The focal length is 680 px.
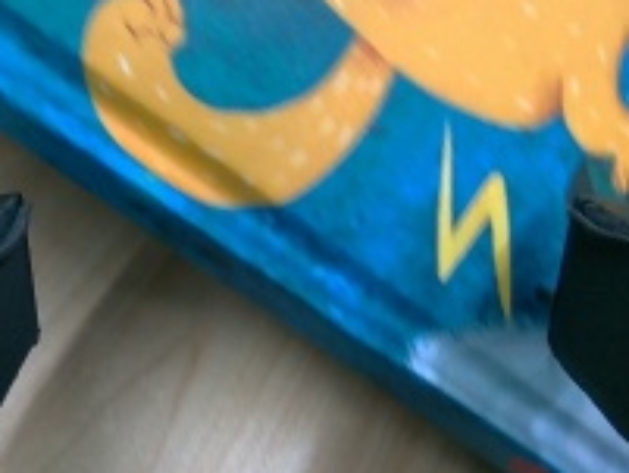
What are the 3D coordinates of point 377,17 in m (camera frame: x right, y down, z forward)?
(0.009, -0.031, 0.099)

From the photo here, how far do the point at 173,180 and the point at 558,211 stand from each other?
0.190 feet

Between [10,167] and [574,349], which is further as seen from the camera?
[10,167]

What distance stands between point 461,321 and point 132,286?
0.056m

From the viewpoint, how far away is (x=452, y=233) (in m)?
0.100

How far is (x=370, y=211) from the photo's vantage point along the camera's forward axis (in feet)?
0.329

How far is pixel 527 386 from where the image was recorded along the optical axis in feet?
0.356

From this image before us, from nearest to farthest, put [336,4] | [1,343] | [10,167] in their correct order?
[1,343] → [336,4] → [10,167]

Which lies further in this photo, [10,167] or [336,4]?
[10,167]

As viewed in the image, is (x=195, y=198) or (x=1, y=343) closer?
(x=1, y=343)

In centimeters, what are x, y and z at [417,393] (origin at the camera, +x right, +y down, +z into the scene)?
(1.7, 2.6, 11.3)

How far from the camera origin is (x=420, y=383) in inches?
4.32

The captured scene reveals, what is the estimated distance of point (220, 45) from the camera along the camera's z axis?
0.330 ft

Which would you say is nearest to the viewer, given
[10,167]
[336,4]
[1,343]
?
[1,343]

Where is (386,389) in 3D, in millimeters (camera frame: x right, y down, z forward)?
(12, 27, 121)

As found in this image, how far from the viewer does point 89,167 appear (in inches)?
4.21

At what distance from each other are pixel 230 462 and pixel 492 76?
7.2cm

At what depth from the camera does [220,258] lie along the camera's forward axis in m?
0.110

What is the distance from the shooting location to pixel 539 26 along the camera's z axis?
100 mm

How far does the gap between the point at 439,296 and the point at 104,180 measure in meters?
0.056

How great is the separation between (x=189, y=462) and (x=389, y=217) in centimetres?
5.0

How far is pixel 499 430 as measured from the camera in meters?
0.110

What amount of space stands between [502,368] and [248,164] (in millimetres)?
51
